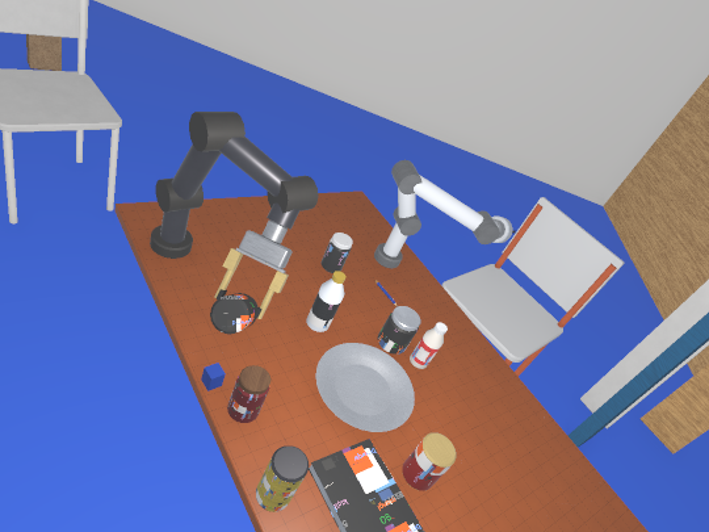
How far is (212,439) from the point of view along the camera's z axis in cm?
178.1

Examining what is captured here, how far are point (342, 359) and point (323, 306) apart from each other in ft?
0.437

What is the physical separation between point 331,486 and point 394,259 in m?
0.751

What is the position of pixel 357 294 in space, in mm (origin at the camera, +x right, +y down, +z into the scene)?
(9, 81, 1440)

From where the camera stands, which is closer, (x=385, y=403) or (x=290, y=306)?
(x=385, y=403)

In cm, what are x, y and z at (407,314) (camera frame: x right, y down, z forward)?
(13.3, 12.2, 128.6)

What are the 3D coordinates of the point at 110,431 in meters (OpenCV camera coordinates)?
(-0.784, 0.534, 1.686)

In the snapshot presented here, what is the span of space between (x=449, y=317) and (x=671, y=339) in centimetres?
132.1

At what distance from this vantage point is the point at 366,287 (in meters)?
1.479

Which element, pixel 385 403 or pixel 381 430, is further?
pixel 385 403

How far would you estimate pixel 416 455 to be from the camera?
1.027 meters

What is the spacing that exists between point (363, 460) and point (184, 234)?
0.692m

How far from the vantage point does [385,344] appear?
1.303 meters

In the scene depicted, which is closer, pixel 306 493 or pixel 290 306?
pixel 306 493

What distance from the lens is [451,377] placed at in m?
1.329

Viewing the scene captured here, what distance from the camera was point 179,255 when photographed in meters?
1.295

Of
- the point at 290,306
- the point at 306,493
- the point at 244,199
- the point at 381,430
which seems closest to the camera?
the point at 306,493

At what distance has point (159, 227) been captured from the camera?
4.299 ft

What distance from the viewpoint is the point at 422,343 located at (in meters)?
1.279

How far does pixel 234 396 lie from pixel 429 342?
49.4 cm

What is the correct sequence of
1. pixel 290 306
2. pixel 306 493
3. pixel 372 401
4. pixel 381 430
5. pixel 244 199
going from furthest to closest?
pixel 244 199
pixel 290 306
pixel 372 401
pixel 381 430
pixel 306 493

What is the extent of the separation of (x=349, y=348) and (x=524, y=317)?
3.769ft

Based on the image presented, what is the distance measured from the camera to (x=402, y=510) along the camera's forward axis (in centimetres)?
99.0
